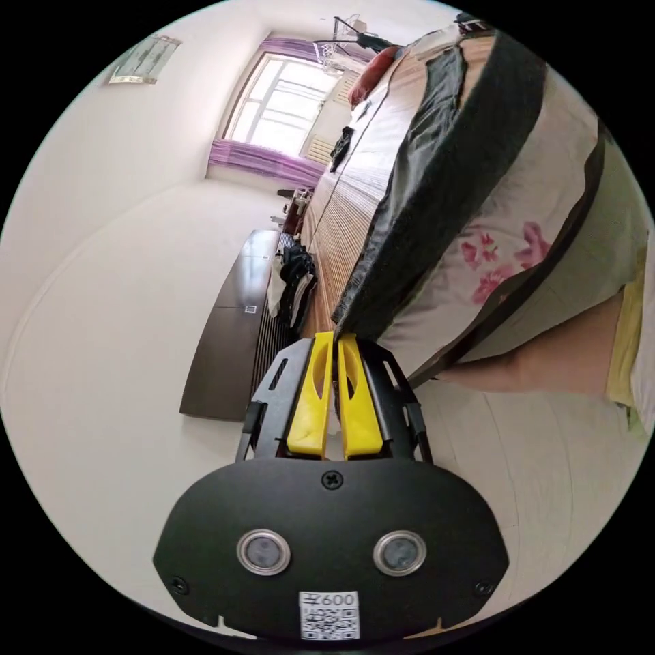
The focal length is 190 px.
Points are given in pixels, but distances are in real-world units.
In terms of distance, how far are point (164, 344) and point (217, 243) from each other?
1440 mm

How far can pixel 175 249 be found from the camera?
1.565 meters

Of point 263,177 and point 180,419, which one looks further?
point 263,177

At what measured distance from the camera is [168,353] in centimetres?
101.2

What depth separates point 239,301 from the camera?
1.461m

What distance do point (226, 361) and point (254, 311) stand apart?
484 mm

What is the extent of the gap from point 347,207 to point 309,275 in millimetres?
439

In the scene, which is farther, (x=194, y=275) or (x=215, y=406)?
(x=194, y=275)

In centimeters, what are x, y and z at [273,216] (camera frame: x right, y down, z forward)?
(-87.8, -182.3, 261.5)

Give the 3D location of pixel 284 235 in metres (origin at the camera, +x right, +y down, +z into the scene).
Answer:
(-0.652, -1.416, 2.522)

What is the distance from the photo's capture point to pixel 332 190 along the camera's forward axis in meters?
1.275

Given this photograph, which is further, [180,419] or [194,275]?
[194,275]

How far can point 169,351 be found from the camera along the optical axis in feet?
3.338

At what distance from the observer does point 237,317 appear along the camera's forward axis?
1.361 metres

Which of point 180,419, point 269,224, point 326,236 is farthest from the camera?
point 269,224

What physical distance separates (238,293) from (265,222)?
1805 mm

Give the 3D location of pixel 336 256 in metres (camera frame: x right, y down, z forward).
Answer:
(0.031, -0.404, 0.959)

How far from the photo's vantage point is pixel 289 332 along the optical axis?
4.575 ft

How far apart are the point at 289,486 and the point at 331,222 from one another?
1352mm

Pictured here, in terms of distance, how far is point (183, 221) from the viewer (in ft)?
6.270

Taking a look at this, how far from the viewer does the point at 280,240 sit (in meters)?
2.368

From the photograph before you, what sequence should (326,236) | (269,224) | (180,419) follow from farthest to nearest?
(269,224)
(326,236)
(180,419)

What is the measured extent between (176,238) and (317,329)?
2.164 meters
